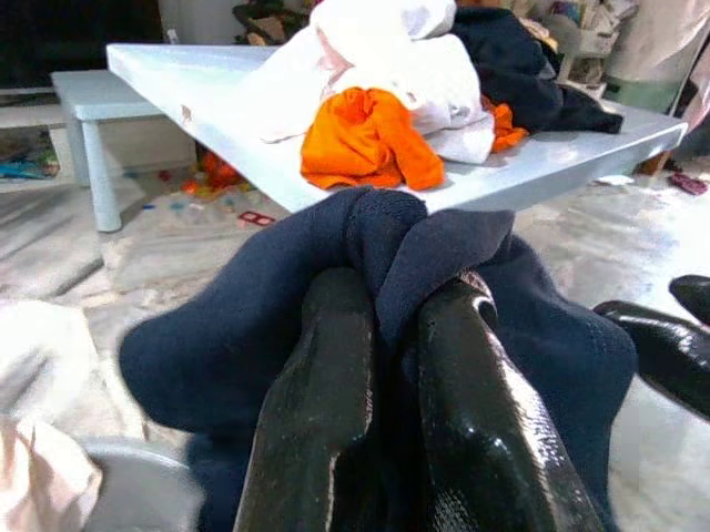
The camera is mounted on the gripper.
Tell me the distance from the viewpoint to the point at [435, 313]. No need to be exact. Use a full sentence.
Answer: Looking through the camera, the point at [435, 313] is about 7 cm away.
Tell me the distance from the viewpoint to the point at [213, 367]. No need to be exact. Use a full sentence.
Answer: Looking through the camera, the point at [213, 367] is about 9 cm away.
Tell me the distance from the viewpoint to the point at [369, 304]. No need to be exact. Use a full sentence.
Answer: Looking through the camera, the point at [369, 304] is about 8 cm away.
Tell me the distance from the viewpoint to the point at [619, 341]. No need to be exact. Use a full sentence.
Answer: Looking through the camera, the point at [619, 341] is about 11 cm away.
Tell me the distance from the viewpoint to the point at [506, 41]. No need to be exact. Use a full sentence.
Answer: Looking through the camera, the point at [506, 41] is about 61 cm away.
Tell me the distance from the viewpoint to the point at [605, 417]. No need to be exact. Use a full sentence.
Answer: Looking through the camera, the point at [605, 417] is about 11 cm away.
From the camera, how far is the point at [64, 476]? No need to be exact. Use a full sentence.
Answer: Measured from the camera, the point at [64, 476] is 31 cm away.
